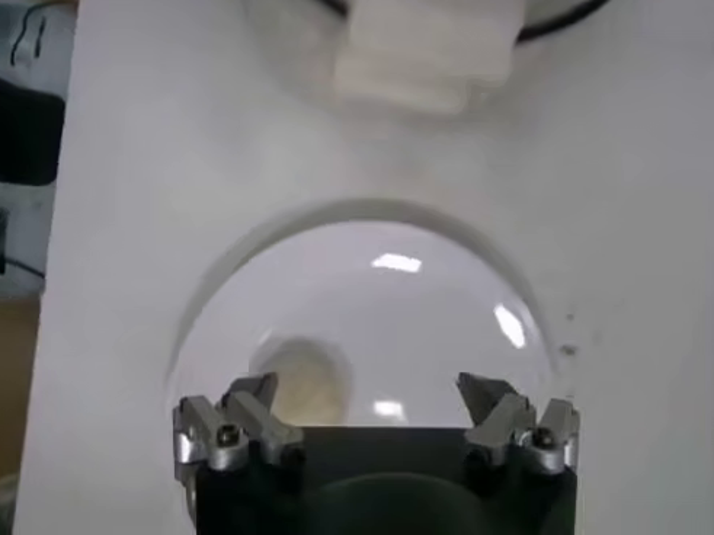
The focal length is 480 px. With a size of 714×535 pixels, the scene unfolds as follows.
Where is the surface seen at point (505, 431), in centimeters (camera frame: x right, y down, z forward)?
(4.8, 5.3, 15.8)

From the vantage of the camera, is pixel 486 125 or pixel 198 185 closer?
pixel 198 185

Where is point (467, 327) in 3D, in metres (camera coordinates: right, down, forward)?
(0.092, 0.050, 0.404)

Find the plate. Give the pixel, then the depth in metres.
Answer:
[371, 292], 0.398 metres

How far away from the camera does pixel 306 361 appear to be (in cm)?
38.6

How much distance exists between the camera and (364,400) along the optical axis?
1.296 feet

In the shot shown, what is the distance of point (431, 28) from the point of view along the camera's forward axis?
0.738ft

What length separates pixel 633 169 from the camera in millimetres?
447

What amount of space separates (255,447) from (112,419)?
281mm

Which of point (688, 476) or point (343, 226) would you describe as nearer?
point (343, 226)

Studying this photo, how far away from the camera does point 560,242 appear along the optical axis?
43.3 cm

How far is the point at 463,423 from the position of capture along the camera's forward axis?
403mm

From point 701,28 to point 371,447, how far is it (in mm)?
533

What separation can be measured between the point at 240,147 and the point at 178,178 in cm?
5.7

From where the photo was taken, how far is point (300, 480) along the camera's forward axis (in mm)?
138

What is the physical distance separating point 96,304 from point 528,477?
0.351 m

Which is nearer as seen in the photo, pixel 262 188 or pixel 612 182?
pixel 262 188

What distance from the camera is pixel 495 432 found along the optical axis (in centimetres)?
15.7
